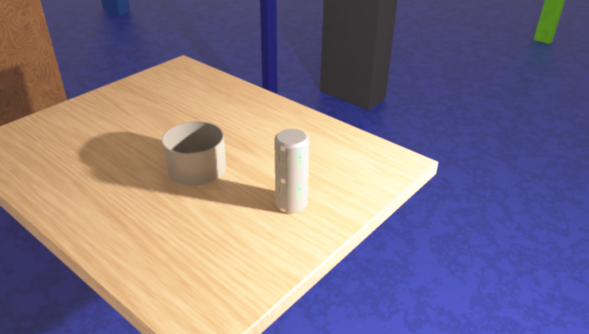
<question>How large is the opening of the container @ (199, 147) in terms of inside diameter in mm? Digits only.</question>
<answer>103</answer>
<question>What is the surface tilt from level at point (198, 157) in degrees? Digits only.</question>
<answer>90</answer>
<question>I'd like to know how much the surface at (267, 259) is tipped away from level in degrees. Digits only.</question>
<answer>0</answer>
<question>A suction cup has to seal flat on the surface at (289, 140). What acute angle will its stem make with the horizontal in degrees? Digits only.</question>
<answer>89</answer>
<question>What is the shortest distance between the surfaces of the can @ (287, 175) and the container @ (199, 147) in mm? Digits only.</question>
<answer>121</answer>
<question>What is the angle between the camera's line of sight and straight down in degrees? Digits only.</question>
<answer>55</answer>
